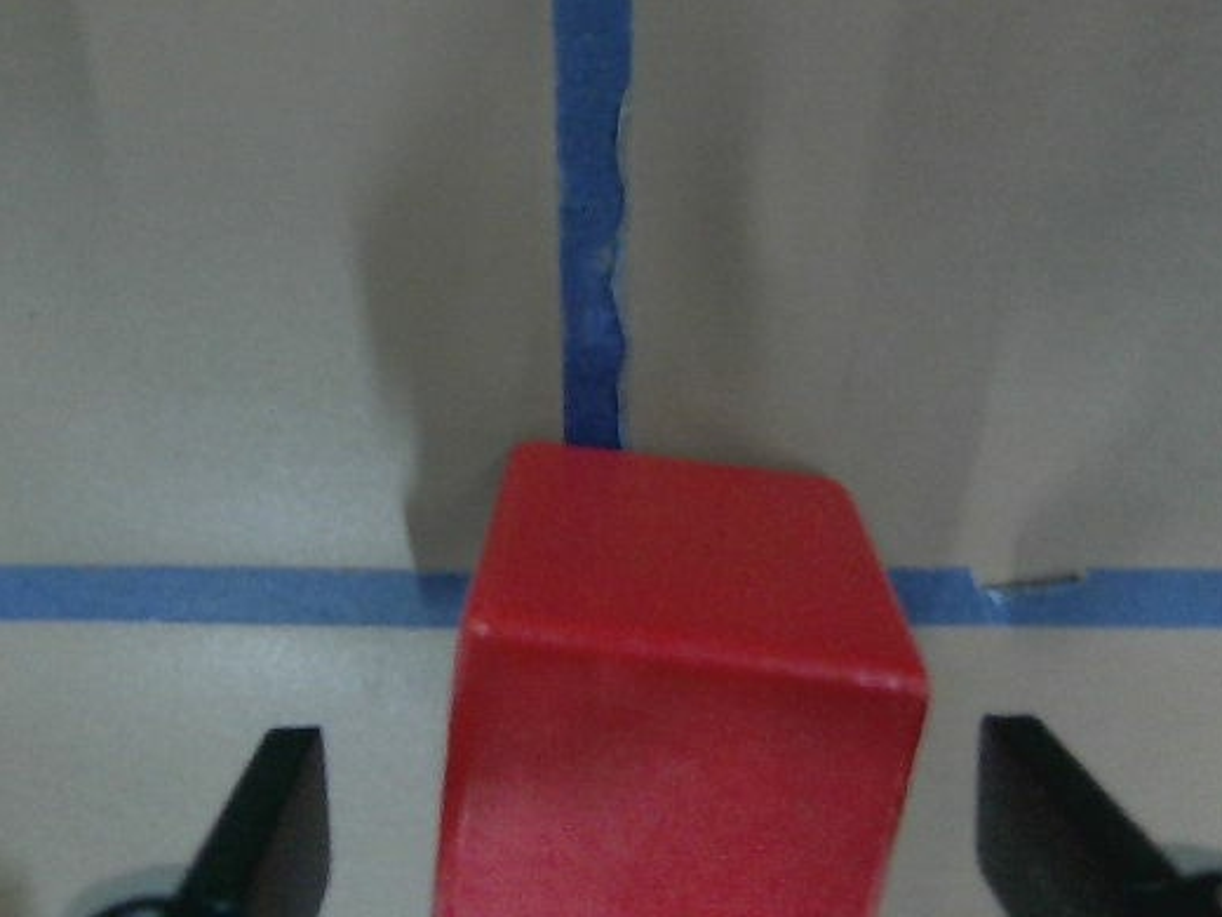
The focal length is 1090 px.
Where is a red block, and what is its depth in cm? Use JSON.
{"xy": [687, 718], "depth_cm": 11.3}
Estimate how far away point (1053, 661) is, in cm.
16.3
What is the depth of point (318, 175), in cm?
14.7
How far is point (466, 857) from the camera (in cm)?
11.9
